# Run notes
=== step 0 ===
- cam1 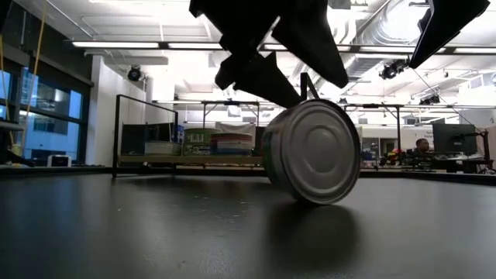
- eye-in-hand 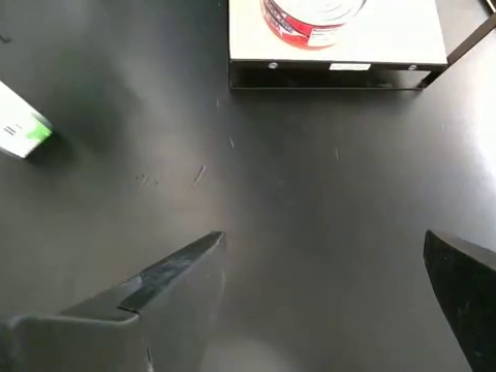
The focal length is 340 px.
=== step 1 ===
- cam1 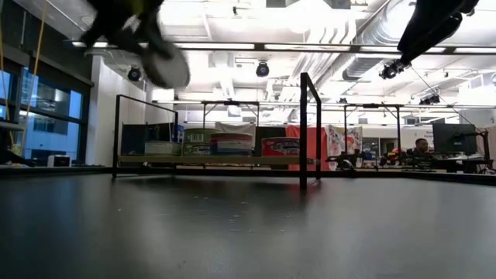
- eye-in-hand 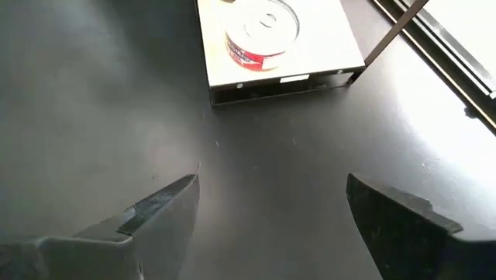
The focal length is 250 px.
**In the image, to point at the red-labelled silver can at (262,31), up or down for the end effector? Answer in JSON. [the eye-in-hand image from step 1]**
{"estimate": "up"}

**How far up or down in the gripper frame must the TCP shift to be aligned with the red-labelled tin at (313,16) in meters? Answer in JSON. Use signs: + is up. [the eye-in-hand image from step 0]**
{"up_m": 0.089}

